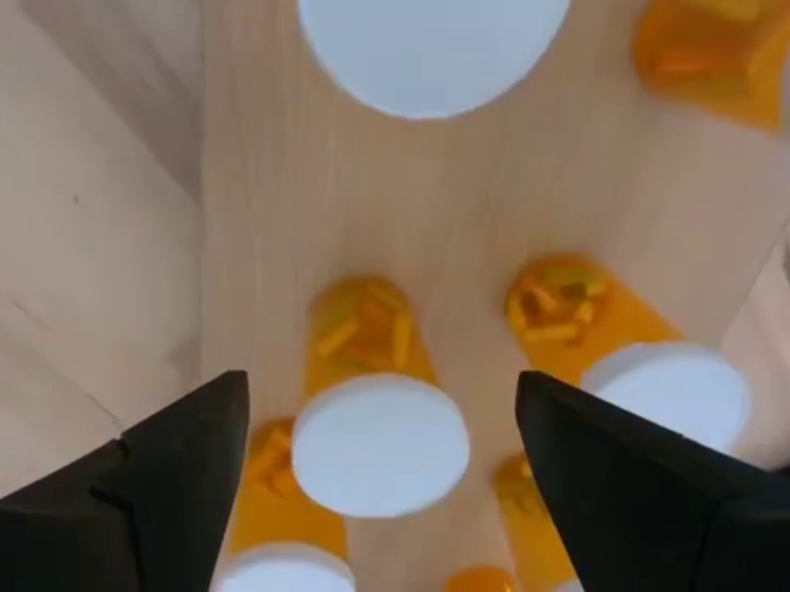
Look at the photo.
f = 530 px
Putting the bottle located at (761, 60) and the round white cap located at (381, 444) in a lunchbox without changing their sideways order in the image, on which side does the bottle located at (761, 60) end up: left or right? right
With pixel x growing to the right, is the x of the bottle located at (761, 60) minus the x of the round white cap located at (381, 444) positive or negative? positive
